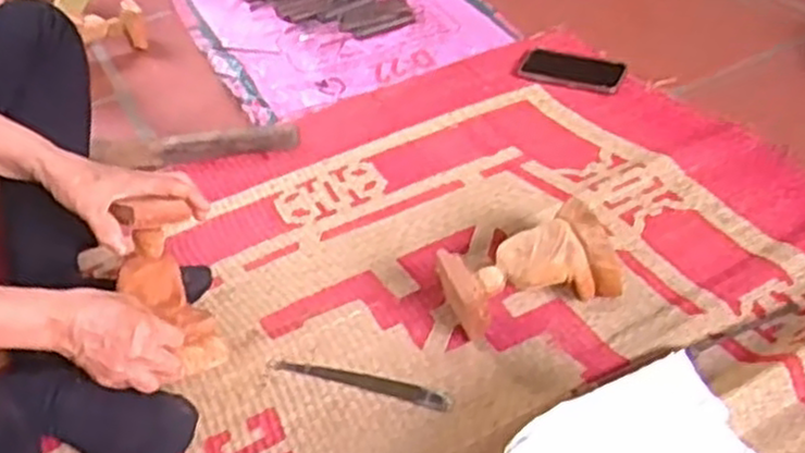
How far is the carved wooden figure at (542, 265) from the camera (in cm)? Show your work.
Edge pixels: (447, 303), (611, 241)
Actual size across the view ≈ 18.6 cm
Size in the image = sqrt((611 - 447)^2 + (303 - 241)^2) = 175 px
Focal length ≈ 800 px
Distance = focal length * actual size / size in the image = 800 * 18.6 / 175 = 85.0 cm
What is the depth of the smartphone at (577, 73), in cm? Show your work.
Edge pixels: (519, 61), (622, 80)
Actual size across the view ≈ 15.8 cm
Size in the image = sqrt((622 - 519)^2 + (80 - 61)^2) = 105 px
Distance = focal length * actual size / size in the image = 800 * 15.8 / 105 = 120.4 cm
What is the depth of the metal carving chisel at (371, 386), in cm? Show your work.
Edge pixels: (275, 361), (448, 406)
Actual size across the view ≈ 18.4 cm
Size in the image = sqrt((448 - 275)^2 + (406 - 361)^2) = 179 px
Distance = focal length * actual size / size in the image = 800 * 18.4 / 179 = 82.2 cm
